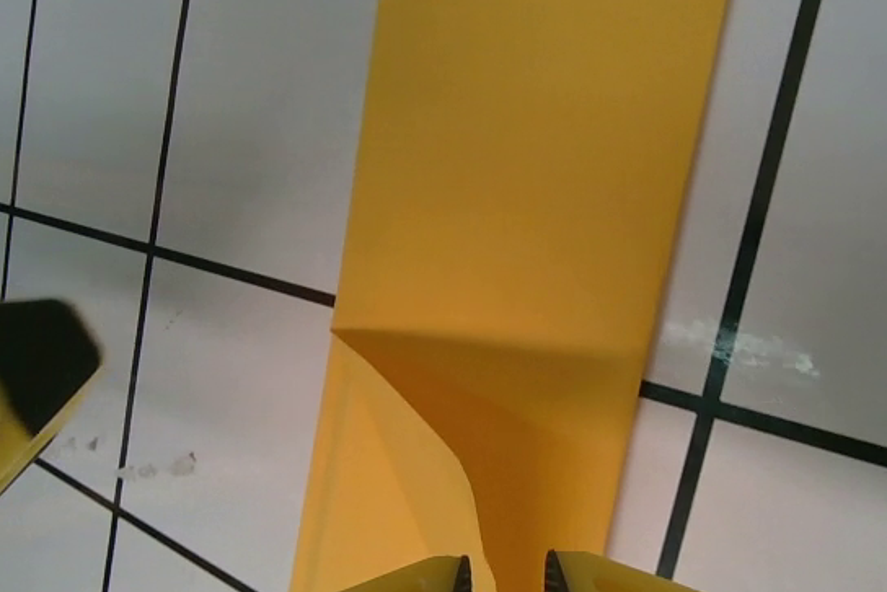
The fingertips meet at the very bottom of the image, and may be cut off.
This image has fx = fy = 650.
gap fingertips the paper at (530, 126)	11.1 centimeters
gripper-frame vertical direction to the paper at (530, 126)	up
